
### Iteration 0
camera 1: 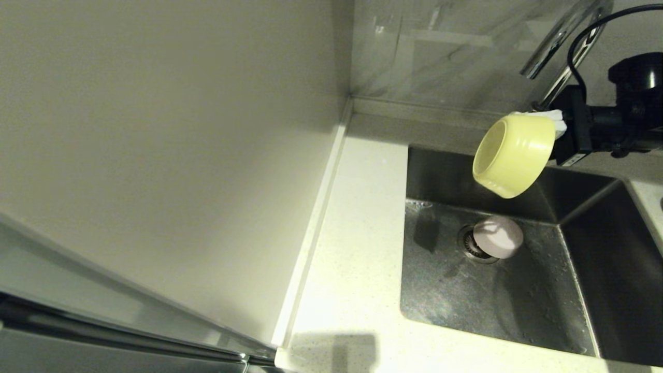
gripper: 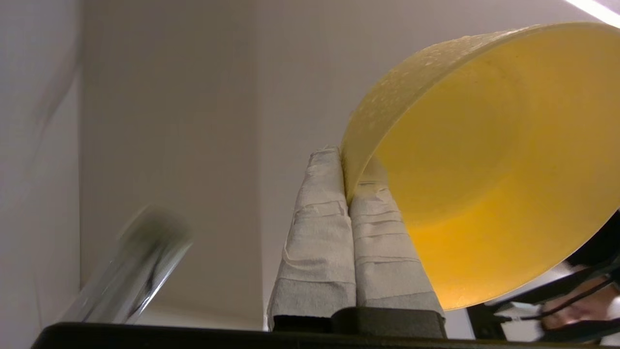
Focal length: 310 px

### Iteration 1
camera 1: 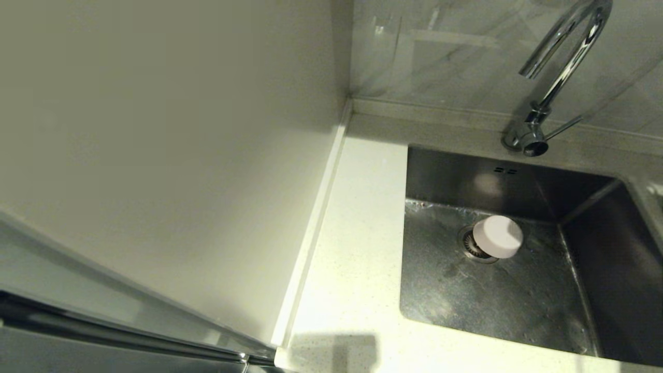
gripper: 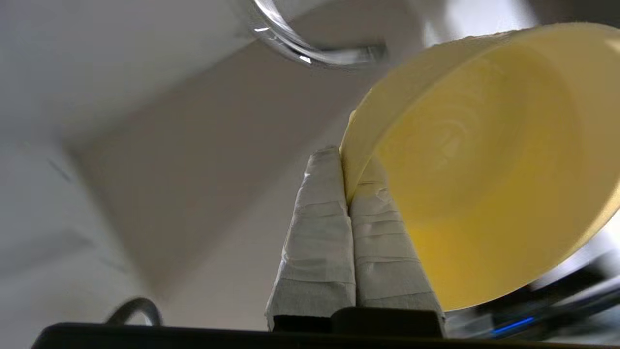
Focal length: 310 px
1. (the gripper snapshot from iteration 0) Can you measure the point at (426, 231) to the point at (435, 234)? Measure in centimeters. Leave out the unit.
0.5
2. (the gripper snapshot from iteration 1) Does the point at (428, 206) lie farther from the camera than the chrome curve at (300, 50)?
No
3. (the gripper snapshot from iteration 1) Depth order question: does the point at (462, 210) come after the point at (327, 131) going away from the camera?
No
